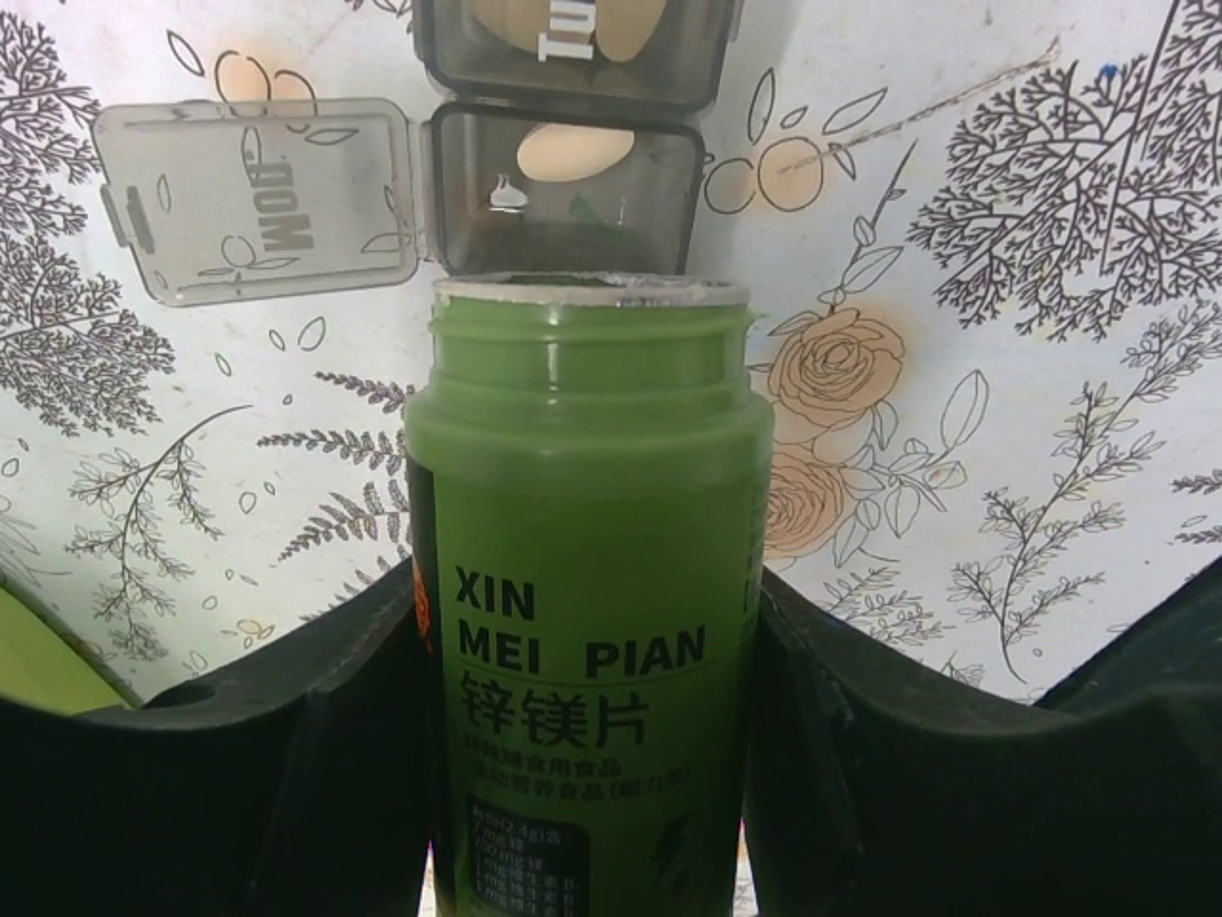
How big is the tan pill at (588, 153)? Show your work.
True span: about 1.6 cm
Endpoints: (518, 153), (629, 153)
Apparent span = 629 - 518 = 111 px
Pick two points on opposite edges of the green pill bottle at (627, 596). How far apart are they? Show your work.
True span: about 4.4 cm
Endpoints: (417, 596), (757, 596)
Apparent span = 757 - 417 = 340 px
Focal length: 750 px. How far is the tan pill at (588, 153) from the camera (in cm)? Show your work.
Distance = focal length * true span / apparent span = 750 * 1.6 / 111 = 10.8 cm
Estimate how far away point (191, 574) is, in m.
0.212
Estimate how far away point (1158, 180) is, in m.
0.122
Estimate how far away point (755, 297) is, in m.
0.142
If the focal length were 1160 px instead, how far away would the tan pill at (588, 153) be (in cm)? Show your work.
Distance = focal length * true span / apparent span = 1160 * 1.6 / 111 = 16.7 cm
